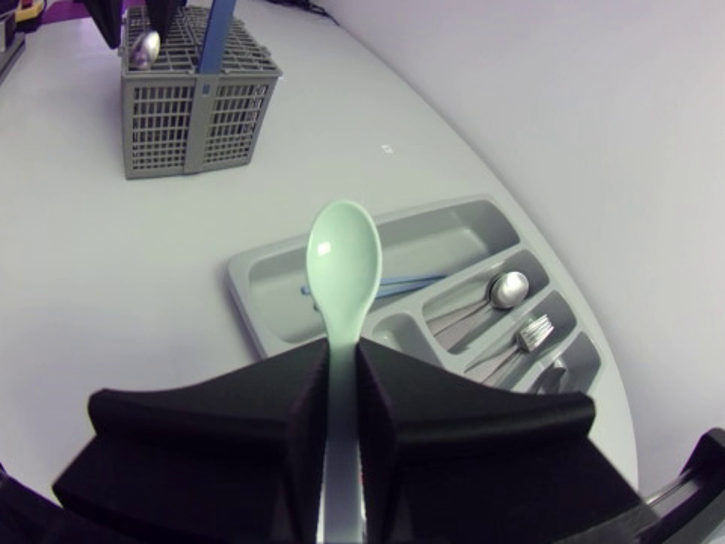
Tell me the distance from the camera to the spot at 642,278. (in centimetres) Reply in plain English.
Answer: About 45.7 centimetres.
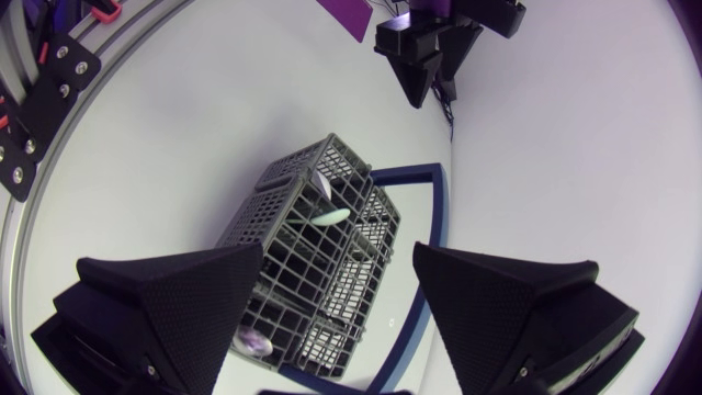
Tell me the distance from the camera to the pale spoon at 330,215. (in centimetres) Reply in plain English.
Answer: About 21.0 centimetres.
